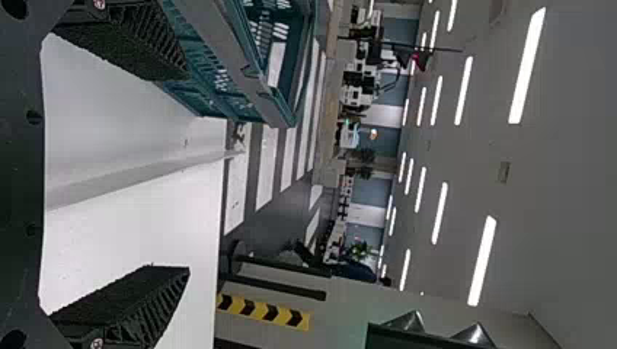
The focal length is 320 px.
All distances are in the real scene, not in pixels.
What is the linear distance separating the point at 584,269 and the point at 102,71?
305.6 cm

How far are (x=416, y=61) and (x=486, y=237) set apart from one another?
11.918 feet

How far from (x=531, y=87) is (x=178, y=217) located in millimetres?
4043

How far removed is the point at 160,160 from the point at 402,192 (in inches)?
462.38

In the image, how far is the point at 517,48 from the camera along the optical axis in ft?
12.822

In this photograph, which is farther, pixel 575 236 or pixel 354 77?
pixel 354 77

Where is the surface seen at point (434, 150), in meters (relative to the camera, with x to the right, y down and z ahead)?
(3.035, -0.546, 7.610)

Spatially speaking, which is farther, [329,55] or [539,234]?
[329,55]

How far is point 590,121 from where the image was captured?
2443 millimetres

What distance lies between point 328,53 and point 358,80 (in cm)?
295.9

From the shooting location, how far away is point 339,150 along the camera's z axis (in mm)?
10067

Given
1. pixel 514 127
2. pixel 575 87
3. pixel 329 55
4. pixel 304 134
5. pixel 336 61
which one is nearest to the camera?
pixel 575 87

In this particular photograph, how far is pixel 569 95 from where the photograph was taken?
2747 mm

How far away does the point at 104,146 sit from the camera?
329 mm

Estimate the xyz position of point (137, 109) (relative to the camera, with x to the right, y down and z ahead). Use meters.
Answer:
(-0.201, -0.074, 0.368)

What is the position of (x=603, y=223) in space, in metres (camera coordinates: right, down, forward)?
(2.034, 0.347, 2.162)

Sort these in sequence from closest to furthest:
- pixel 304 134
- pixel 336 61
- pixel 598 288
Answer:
pixel 598 288 → pixel 304 134 → pixel 336 61

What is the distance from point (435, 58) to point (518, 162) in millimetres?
6448

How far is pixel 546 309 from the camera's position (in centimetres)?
259.9

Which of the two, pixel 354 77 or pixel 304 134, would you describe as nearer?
pixel 304 134

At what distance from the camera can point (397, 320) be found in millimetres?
1788

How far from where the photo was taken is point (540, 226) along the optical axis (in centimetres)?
285.5

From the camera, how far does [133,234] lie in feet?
1.281
